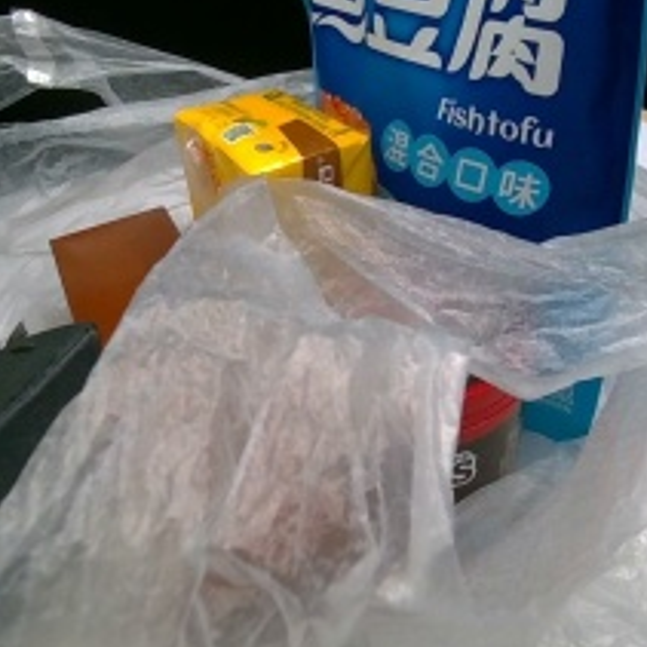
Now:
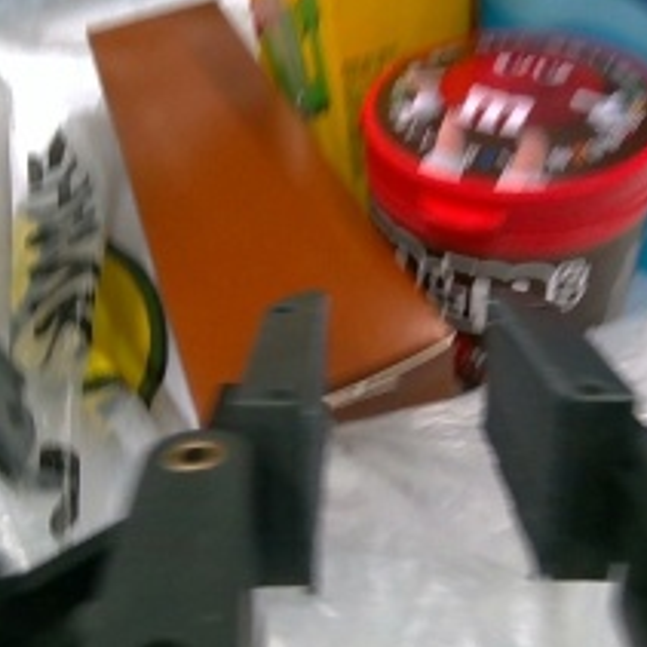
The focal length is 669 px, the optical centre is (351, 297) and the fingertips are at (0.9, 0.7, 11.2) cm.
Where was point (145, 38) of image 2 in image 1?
[96, 239]
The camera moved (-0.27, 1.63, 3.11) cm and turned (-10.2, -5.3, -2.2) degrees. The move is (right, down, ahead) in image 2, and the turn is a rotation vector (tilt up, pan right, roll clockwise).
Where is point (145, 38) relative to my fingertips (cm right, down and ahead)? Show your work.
Match in image 1: (96, 239)
Lens distortion: small
With the camera's turn undone = (96, 239) rotated by (10.2, 5.3, 2.2) degrees = (162, 111)
Shift in y = 111 - 38 = 73 px
Pixels from centre = 111 - 297 = -186 px
Depth = (focal length · move down - pixels from centre · move ahead) / shift = (669 · 1.63 - (-186) · 3.11) / 73 = (1090.47 - (-578.46)) / 73 = 1668.93 / 73 = 22.9 cm
Right of the camera = (x - centre x) · depth / focal length = (145 - 351) · 22.9 / 669 = -7.1 cm
Down from the camera = (y - centre y) · depth / focal length = (38 - 297) · 22.9 / 669 = -8.9 cm
Offset = (right, down, depth) - fingertips = (-7.1, -8.9, 22.9) - (0.9, 0.7, 11.2) = (-8.0, -9.6, 11.7) cm
If I closed now, would that point be between the fingertips? no
